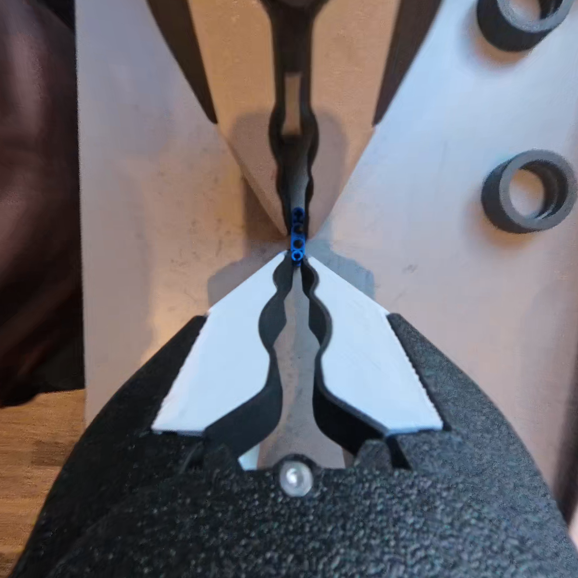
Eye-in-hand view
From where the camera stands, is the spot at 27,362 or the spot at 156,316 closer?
The spot at 156,316.

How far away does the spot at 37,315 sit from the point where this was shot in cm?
21 centimeters.

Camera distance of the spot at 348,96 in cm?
11 centimeters.

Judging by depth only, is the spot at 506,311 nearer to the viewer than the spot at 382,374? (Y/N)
N.

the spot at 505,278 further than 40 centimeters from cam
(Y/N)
N.

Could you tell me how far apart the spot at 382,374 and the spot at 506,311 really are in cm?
14 centimeters.

